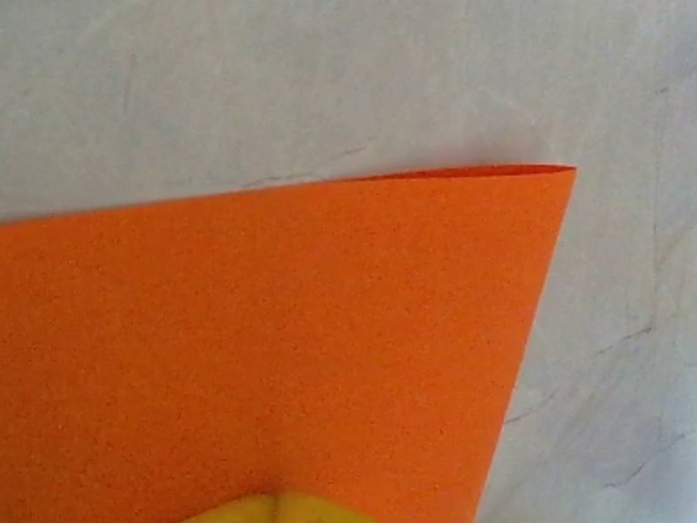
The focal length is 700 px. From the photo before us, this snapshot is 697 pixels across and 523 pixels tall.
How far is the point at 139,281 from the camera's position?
0.065 metres

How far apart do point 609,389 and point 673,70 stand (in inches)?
2.74

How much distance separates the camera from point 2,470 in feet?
0.204

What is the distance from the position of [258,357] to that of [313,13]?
3.7 cm

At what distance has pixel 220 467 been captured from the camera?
8.1 cm

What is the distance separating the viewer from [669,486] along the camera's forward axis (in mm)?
224

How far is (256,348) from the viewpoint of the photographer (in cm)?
7.8

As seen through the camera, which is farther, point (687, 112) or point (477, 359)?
point (687, 112)

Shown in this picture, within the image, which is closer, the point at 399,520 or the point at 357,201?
the point at 357,201

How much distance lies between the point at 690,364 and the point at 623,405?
0.034 metres

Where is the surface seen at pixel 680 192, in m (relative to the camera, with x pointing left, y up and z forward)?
(-0.065, 0.014, 0.145)

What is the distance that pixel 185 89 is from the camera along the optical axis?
0.062 metres

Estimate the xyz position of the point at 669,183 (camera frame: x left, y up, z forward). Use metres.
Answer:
(-0.061, 0.015, 0.140)

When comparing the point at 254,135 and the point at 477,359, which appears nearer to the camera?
the point at 254,135

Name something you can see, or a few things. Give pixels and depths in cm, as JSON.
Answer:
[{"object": "sheet", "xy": [117, 390], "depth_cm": 6.8}]

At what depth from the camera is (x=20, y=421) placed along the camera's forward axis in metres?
0.062

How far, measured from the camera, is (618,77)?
0.112m

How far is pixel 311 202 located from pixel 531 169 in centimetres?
4.0
